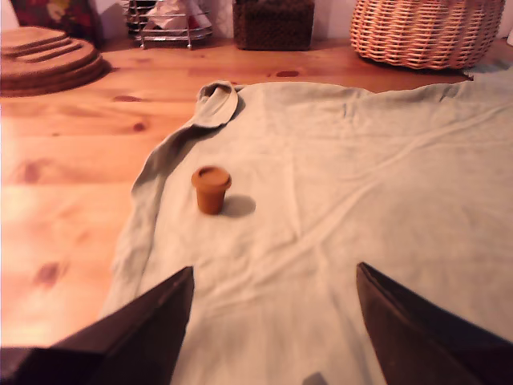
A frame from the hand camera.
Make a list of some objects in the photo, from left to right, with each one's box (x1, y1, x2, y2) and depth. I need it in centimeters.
- beige cloth: [106, 82, 513, 385], 30.7 cm
- metal wire rack: [123, 0, 212, 49], 61.5 cm
- small brown pot: [192, 166, 232, 215], 26.9 cm
- dark floral container: [232, 0, 315, 51], 62.8 cm
- wicker basket: [350, 0, 505, 69], 52.5 cm

